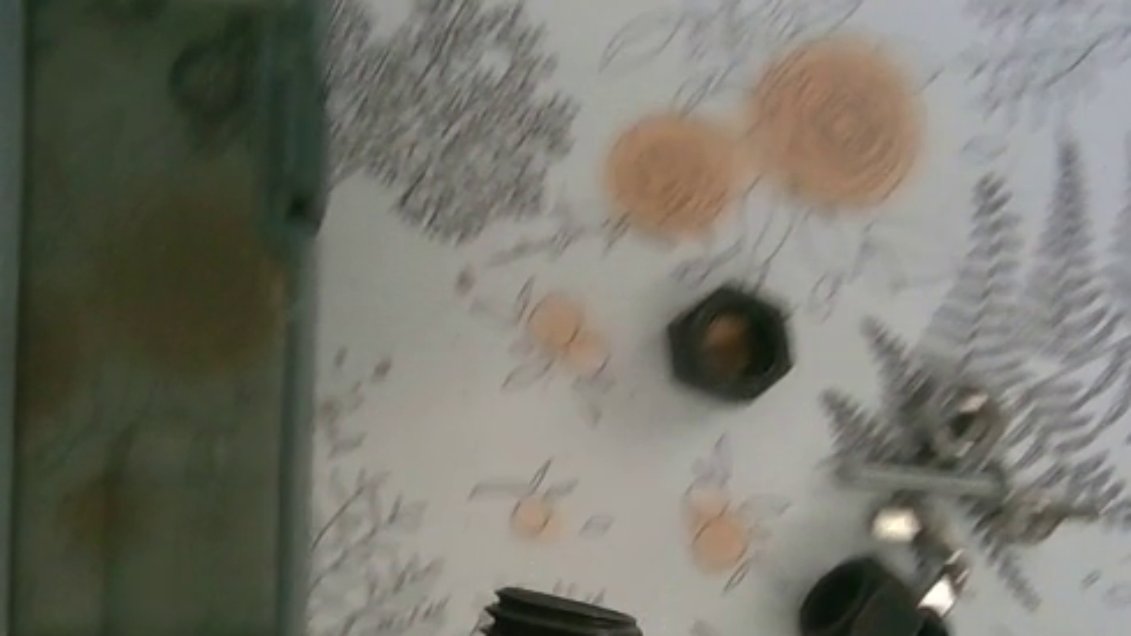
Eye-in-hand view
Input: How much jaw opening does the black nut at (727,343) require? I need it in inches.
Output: 1.0 in.
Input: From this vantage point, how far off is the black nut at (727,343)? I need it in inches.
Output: 7.7 in.
